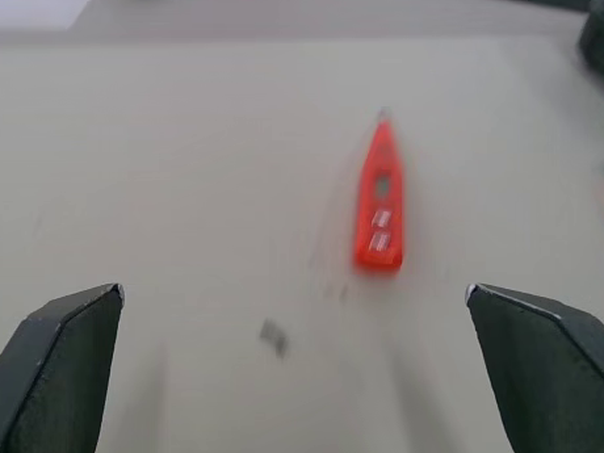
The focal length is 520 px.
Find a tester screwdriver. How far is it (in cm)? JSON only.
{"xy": [377, 202], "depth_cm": 20.2}
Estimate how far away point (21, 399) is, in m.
0.063
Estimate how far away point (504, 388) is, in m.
0.090
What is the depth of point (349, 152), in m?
0.239
